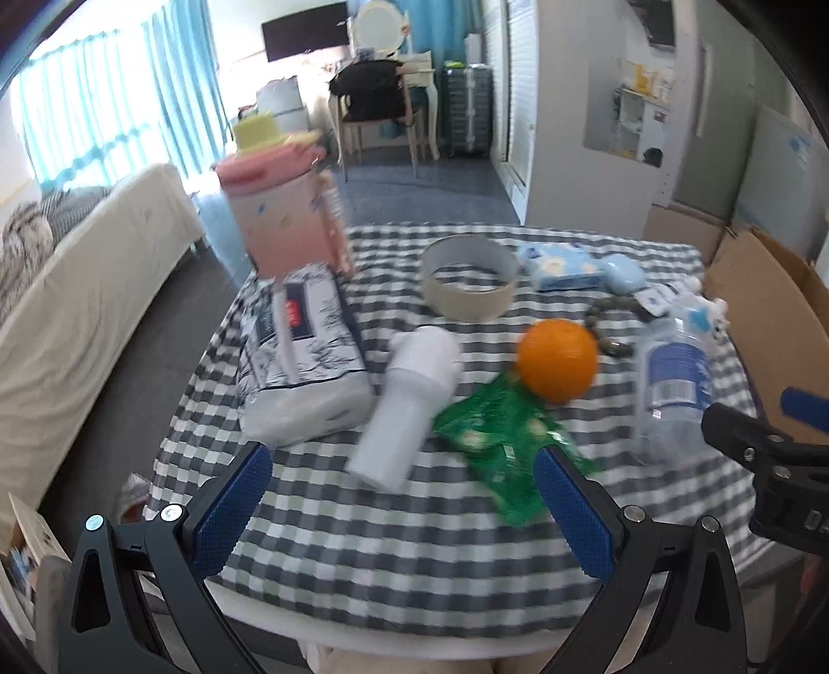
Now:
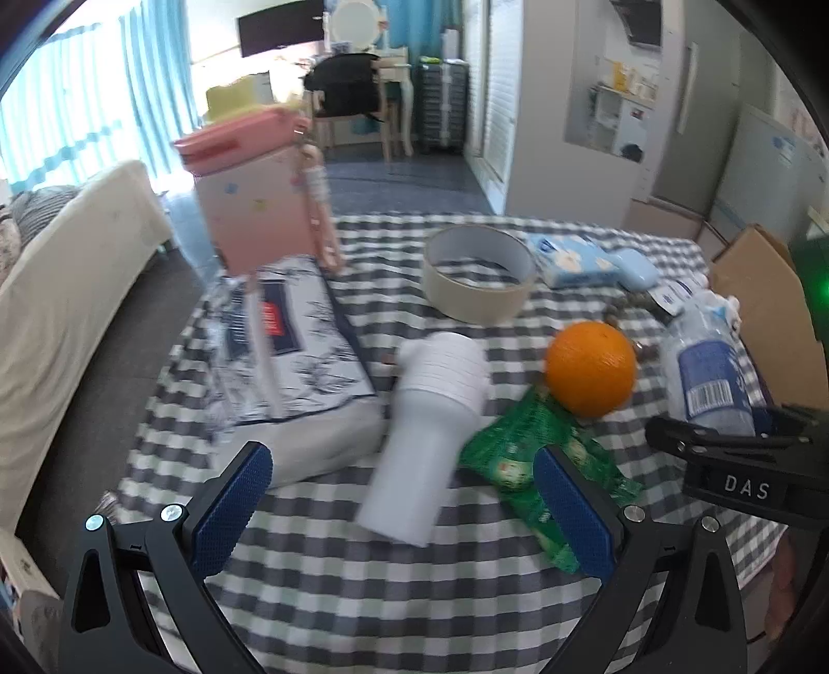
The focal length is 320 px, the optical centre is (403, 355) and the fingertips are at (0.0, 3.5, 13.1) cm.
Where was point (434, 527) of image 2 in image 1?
[407, 480]
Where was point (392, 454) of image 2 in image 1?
[377, 419]
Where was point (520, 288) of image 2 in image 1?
[502, 291]
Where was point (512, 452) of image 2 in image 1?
[477, 425]
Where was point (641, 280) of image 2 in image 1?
[627, 284]
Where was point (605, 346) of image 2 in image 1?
[567, 341]
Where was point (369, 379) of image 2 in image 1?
[363, 359]
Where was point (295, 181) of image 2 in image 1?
[313, 202]
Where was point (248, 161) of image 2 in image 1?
[273, 187]
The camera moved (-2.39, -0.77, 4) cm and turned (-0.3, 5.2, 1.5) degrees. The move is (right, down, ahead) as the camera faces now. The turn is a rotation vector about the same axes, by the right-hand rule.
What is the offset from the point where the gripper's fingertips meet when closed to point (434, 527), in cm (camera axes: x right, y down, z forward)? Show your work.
Match in image 1: (407, 480)
Lens distortion: large, but it has little effect on this depth
With the camera's turn undone = (407, 480) rotated by (0.3, -5.2, -1.5) degrees = (381, 479)
Parallax in x = 381 − 434 = -53 px
Pixels from centre = 381 − 403 = -22 px
Depth = (focal length × move right − pixels from centre × move ahead) / parallax = (320 × (-2.39) − (-22) × 4) / (-53) = (-764.8 − (-88)) / (-53) = -676.8 / (-53) = 12.8 cm
Right of the camera ≈ 1.4 cm
Down from the camera ≈ 7.7 cm
From the fingertips = (right, down, depth) − fingertips = (1.4, 7.7, 12.8) − (0.0, 3.5, 13.1) = (1.4, 4.2, -0.3) cm
Would closing now pinch that exact spot? no
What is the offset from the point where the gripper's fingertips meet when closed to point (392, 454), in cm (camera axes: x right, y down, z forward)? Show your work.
Match in image 1: (377, 419)
Lens distortion: small
With the camera's turn undone = (377, 419) rotated by (0.3, -5.2, -1.5) degrees = (349, 419)
Parallax in x = 349 − 392 = -43 px
Pixels from centre = 349 − 403 = -54 px
Depth = (focal length × move right − pixels from centre × move ahead) / parallax = (320 × (-2.39) − (-54) × 4) / (-43) = (-764.8 − (-216)) / (-43) = -548.8 / (-43) = 12.8 cm
Right of the camera ≈ -0.5 cm
Down from the camera ≈ 4.1 cm
From the fingertips = (right, down, depth) − fingertips = (-0.5, 4.1, 12.8) − (0.0, 3.5, 13.1) = (-0.5, 0.6, -0.3) cm
Would closing now pinch that exact spot? yes
